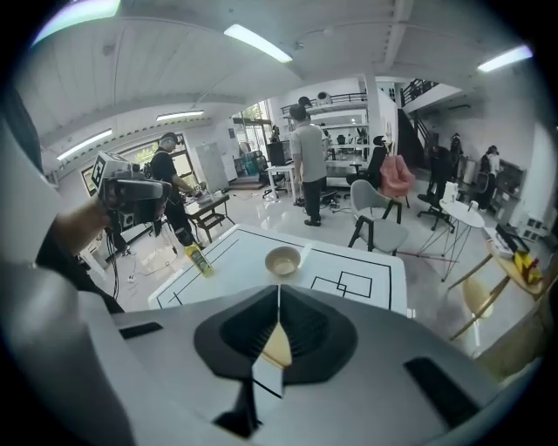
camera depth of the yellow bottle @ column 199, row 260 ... 41.7 centimeters.
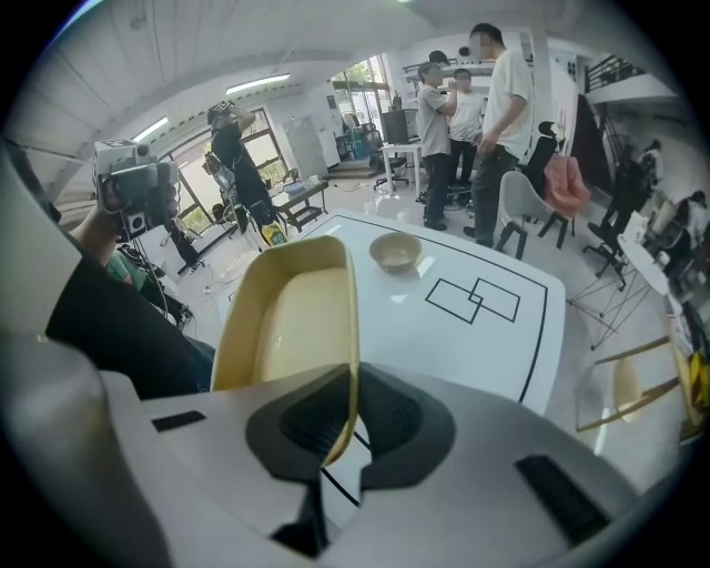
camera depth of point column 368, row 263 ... 42.3 centimeters.
